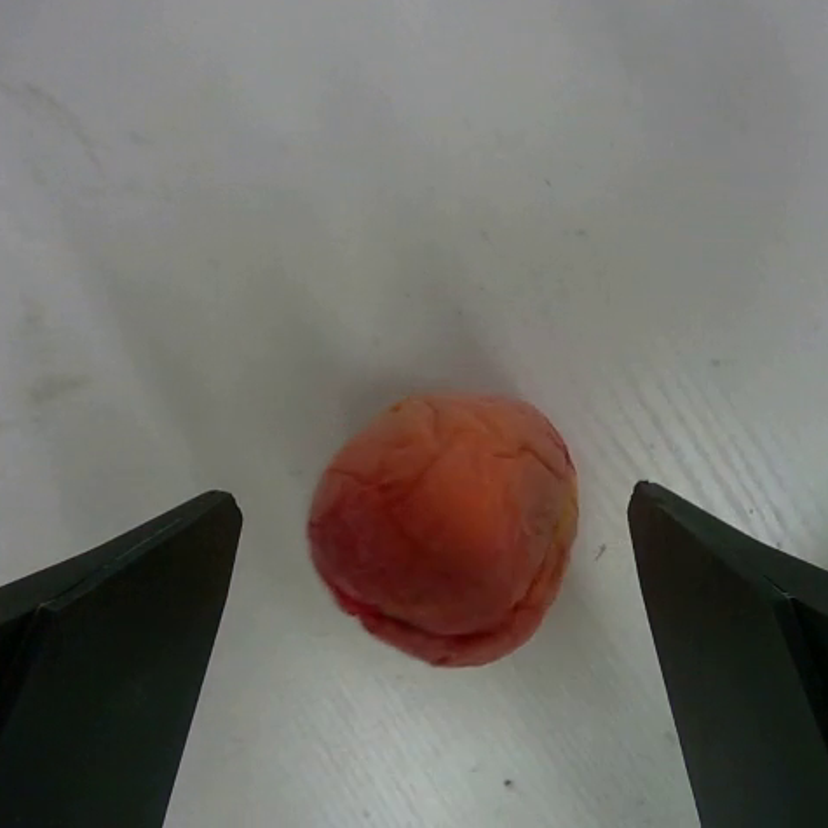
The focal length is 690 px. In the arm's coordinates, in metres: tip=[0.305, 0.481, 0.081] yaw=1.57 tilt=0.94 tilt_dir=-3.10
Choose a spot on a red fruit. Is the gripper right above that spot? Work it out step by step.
Red fruit: pixel (445, 509)
Where the gripper would land: (431, 504)
Offset right in the image ≈ 0.004 m
Offset up in the image ≈ 0.000 m
Image right, in the arm's axes = (cos(yaw), sin(yaw)) = (cos(1.57), sin(1.57)) = (0.001, 1.000)
Image up, in the arm's axes = (-sin(yaw), cos(yaw)) = (-1.000, 0.001)
Move = offset right · image right + offset up · image up = 0.004 · (0.001, 1.000) + 0.000 · (-1.000, 0.001) = (0.000, 0.004) m
Goal = tip + move = (0.305, 0.481) + (0.000, 0.004) = (0.305, 0.485) m
Length of the move = √(0.000² + 0.004²) = 0.004 m
Lined up (within 0.02 m)? 0.004 < 0.02, so yes
